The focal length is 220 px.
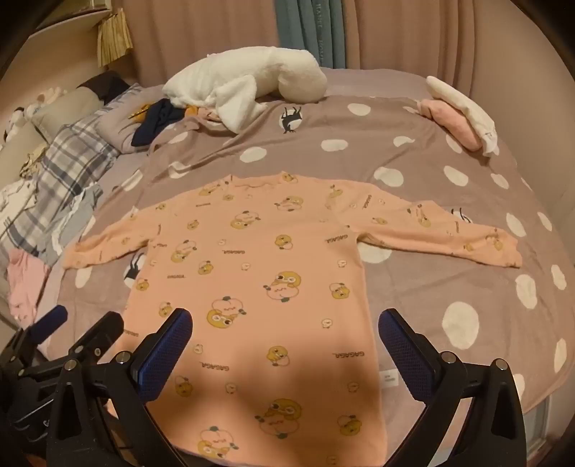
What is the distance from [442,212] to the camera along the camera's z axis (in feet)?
1.03

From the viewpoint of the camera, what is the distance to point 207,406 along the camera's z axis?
0.605 ft

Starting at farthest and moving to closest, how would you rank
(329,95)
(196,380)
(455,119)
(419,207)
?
(329,95) > (455,119) > (419,207) > (196,380)

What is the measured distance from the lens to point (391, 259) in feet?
0.93

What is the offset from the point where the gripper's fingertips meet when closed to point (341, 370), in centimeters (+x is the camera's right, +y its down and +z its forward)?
(5.7, 9.6, 7.5)

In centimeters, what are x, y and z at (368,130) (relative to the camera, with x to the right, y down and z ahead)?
(21.9, -30.8, 50.6)

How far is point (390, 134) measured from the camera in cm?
49.4

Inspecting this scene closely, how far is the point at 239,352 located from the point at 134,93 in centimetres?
132.3

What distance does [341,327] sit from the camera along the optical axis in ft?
0.77

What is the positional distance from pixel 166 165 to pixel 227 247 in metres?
0.36

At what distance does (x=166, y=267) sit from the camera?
0.31 metres

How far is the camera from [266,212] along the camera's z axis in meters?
0.36

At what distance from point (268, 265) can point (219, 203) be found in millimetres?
168

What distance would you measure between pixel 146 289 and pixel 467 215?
57.2 cm

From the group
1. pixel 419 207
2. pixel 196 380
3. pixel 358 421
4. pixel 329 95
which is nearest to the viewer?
pixel 358 421

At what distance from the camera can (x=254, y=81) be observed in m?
0.48

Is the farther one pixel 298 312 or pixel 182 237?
pixel 182 237

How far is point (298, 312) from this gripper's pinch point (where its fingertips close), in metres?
0.13

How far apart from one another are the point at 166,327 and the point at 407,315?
0.25 meters

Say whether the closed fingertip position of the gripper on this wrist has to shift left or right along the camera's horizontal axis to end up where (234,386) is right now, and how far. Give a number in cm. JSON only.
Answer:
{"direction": "left", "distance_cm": 5.8}

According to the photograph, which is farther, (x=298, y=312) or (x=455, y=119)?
(x=455, y=119)

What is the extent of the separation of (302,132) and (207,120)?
29.6 centimetres

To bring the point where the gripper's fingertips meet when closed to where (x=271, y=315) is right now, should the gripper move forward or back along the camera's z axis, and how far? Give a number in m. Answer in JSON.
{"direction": "forward", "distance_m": 0.124}

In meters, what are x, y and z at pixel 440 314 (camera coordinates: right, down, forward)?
(0.196, 0.088, 0.223)

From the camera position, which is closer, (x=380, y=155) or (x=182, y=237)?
(x=182, y=237)

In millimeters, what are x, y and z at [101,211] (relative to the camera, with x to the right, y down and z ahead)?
(-516, -98, 452)

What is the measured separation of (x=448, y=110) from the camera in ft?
1.35
